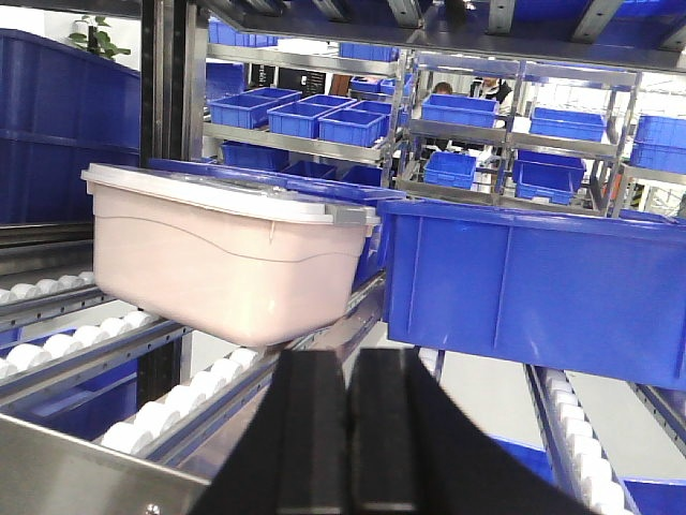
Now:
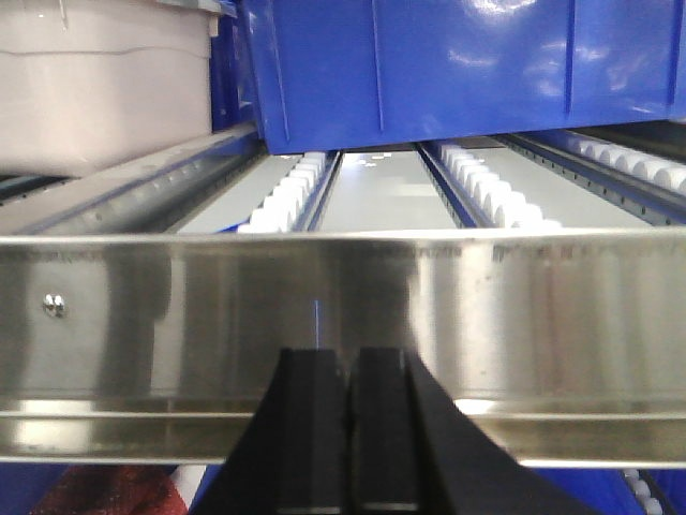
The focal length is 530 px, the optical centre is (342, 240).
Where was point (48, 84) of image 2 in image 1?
[243, 275]
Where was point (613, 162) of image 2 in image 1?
out of view
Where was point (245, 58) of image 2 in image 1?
[387, 251]
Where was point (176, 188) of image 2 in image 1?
hidden
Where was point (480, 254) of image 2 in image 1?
out of view
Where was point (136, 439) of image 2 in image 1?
out of view
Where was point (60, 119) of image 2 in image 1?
[244, 301]
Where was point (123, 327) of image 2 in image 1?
out of view
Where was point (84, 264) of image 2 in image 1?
out of view
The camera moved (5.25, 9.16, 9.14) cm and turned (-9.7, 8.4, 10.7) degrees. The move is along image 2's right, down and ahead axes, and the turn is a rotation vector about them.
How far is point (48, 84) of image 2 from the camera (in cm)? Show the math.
In image 1: (243, 275)
Lens distortion: small
Without the rotation = (243, 275) rotated by (9.7, -8.4, -10.7) degrees = (160, 211)
Shift in y = 211 − 84 = 127 px
Pixels from centre = 211 − 240 = -29 px
Depth = (focal length × move down − pixels from centre × move ahead) / shift = (530 × 9.16 − (-29) × 9.14) / 127 = (4854.8 − (-265.06)) / 127 = 5119.86 / 127 = 40.3 cm
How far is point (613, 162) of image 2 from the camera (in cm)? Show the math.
In image 1: out of view, so can't triangulate
Depth ≈ 46.5 cm
